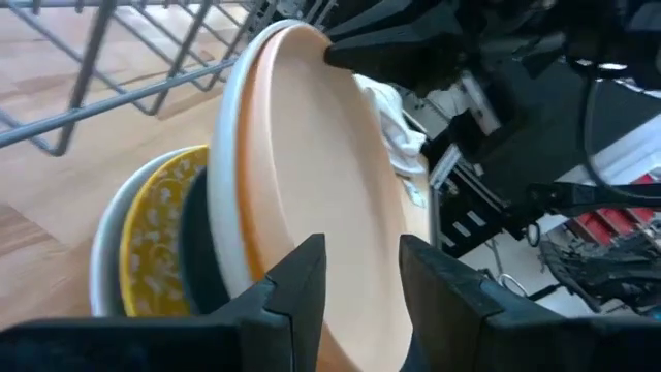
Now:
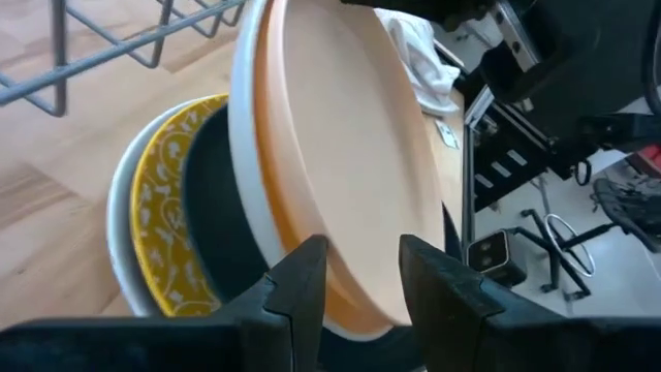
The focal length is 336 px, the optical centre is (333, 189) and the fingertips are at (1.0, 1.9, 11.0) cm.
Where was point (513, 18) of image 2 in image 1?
[477, 88]
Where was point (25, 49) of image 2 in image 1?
[17, 86]
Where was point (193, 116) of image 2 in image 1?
[186, 163]
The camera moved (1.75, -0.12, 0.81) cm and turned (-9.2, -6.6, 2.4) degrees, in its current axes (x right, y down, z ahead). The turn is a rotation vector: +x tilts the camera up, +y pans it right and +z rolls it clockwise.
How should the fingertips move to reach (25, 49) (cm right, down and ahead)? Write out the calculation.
In image 1: (17, 86)
Lens distortion: small
Corrected for the turn = (17, 86) rotated by (9.2, 6.6, -2.4) degrees = (63, 49)
Shift in x = 63 - 25 = 38 px
Pixels from centre = 63 - 333 = -270 px
Depth = (focal length * move right - pixels from centre * move ahead) / shift = (336 * 1.75 - (-270) * 0.81) / 38 = (588 - (-218.7)) / 38 = 806.7 / 38 = 21.2 cm
Right of the camera ≈ -19.7 cm
Down from the camera ≈ -8.9 cm
From the fingertips = (right, down, depth) - fingertips = (-19.7, -8.9, 21.2) - (1.0, 1.9, 11.0) = (-20.7, -10.8, 10.2) cm
Would the fingertips close on that exact spot? no
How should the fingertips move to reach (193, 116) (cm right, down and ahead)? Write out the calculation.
In image 1: (186, 163)
Lens distortion: small
Corrected for the turn = (186, 163) rotated by (9.2, 6.6, -2.4) degrees = (225, 115)
Shift in x = 225 - 193 = 32 px
Pixels from centre = 225 - 333 = -108 px
Depth = (focal length * move right - pixels from centre * move ahead) / shift = (336 * 1.75 - (-108) * 0.81) / 32 = (588 - (-87.48)) / 32 = 675.48 / 32 = 21.1 cm
Right of the camera = (x - centre x) * depth / focal length = (193 - 333) * 21.1 / 336 = -8.8 cm
Down from the camera = (y - centre y) * depth / focal length = (116 - 189) * 21.1 / 336 = -4.6 cm
From the fingertips = (right, down, depth) - fingertips = (-8.8, -4.6, 21.1) - (1.0, 1.9, 11.0) = (-9.8, -6.5, 10.1) cm
Would the fingertips close on that exact spot? no
